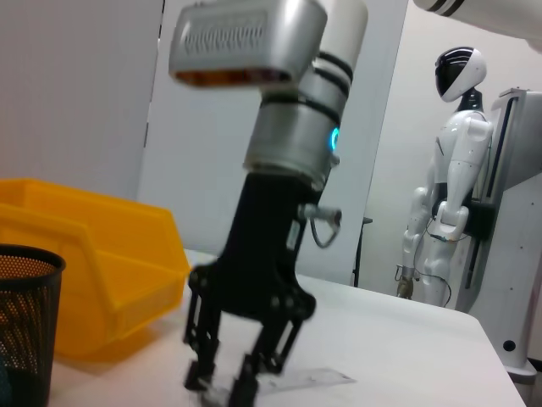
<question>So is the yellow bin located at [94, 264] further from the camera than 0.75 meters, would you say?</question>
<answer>No</answer>
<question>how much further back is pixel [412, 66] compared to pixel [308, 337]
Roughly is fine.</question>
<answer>1.9 meters</answer>
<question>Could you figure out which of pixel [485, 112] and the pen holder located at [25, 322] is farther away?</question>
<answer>Pixel [485, 112]</answer>
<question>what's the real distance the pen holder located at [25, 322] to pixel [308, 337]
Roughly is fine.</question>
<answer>0.3 meters</answer>
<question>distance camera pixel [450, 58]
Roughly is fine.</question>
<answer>2.0 meters</answer>
